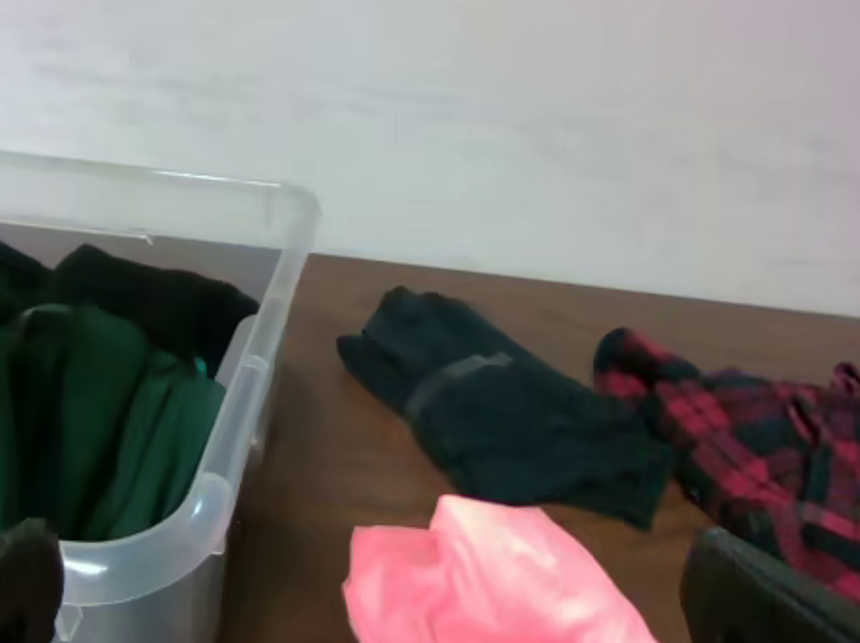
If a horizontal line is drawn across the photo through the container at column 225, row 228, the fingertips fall below it.
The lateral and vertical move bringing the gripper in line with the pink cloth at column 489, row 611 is 46 millimetres right and 126 millimetres down.
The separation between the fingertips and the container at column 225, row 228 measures 305 millimetres.
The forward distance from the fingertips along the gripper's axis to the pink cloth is 108 millimetres.
